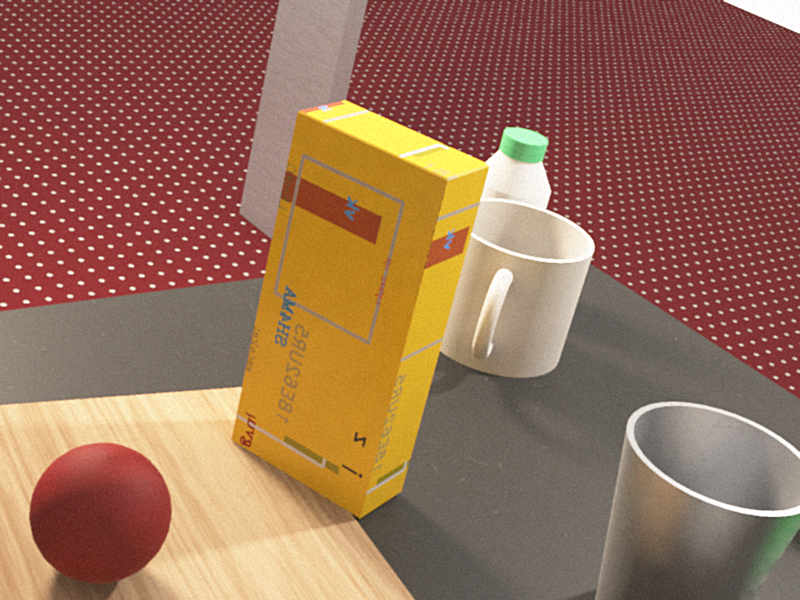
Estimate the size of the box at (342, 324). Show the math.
Actual span ≈ 18.6 cm
Edges: (300, 481), (397, 124)
Span in pixels = √((397 − 300)² + (481 − 124)²) = 370 px
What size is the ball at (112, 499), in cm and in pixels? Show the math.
Actual span ≈ 5.7 cm
Edges: (49, 563), (150, 462)
Span in pixels = √((150 − 49)² + (563 − 462)²) = 143 px
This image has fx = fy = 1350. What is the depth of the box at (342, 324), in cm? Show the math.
Depth = focal length × actual span / span in pixels = 1350 × 18.6 / 370 = 67.9 cm
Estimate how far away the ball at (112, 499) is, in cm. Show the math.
Depth = focal length × actual span / span in pixels = 1350 × 5.7 / 143 = 53.8 cm
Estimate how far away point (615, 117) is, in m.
3.760
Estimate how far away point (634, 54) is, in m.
4.477
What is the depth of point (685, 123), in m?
3.867
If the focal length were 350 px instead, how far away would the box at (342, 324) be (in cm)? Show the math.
Depth = focal length × actual span / span in pixels = 350 × 18.6 / 370 = 17.6 cm
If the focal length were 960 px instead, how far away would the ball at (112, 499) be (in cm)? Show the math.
Depth = focal length × actual span / span in pixels = 960 × 5.7 / 143 = 38.3 cm
